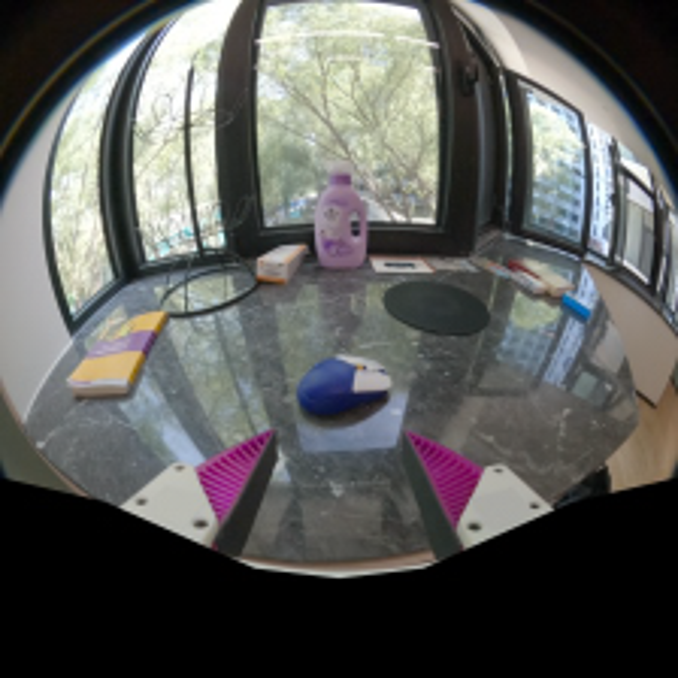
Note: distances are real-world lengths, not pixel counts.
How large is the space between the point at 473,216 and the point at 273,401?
76.5 centimetres

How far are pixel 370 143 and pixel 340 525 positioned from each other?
83.8 cm

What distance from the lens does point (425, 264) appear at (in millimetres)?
683

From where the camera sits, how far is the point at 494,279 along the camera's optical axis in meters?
0.61

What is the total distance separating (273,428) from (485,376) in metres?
0.28

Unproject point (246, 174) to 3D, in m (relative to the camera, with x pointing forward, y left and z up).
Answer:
(0.575, 0.247, 0.438)

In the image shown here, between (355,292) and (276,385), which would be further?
(355,292)

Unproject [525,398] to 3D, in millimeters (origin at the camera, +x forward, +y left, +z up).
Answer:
(283, -249, -80)

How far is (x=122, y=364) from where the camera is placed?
1.069 ft

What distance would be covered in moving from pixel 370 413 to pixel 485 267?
25.44 inches

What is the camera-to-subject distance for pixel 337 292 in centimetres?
54.4

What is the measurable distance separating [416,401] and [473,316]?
25.5 cm

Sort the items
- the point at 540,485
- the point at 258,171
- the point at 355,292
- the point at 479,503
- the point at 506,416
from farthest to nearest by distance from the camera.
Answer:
the point at 258,171, the point at 355,292, the point at 506,416, the point at 540,485, the point at 479,503

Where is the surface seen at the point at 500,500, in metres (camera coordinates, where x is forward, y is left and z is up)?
(0.070, -0.061, -0.061)

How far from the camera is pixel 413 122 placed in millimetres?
558

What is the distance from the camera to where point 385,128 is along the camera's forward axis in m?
0.57

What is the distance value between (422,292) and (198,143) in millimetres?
760

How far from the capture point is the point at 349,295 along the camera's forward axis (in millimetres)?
530

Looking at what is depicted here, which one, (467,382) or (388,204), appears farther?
(388,204)

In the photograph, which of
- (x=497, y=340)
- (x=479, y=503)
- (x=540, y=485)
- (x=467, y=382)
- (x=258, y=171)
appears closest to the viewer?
(x=479, y=503)

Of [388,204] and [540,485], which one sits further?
[388,204]

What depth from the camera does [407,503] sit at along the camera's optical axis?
0.19m

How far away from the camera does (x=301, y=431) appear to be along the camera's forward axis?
26.6 cm
